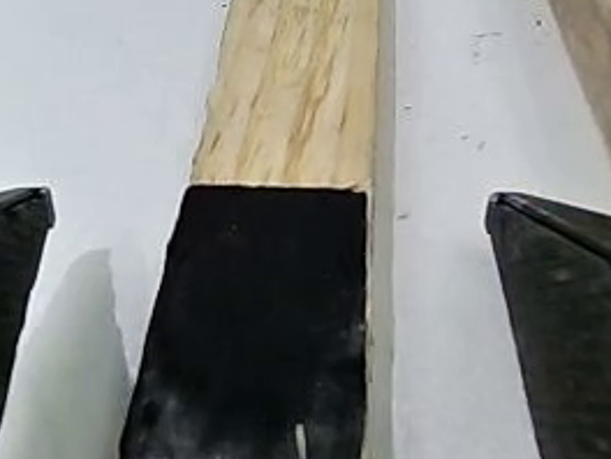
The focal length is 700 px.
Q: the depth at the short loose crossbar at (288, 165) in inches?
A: Roughly 3.9 inches
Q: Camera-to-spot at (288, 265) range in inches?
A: Roughly 3.5 inches
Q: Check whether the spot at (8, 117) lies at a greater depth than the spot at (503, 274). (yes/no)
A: Yes
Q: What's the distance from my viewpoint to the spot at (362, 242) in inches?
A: Roughly 3.6 inches
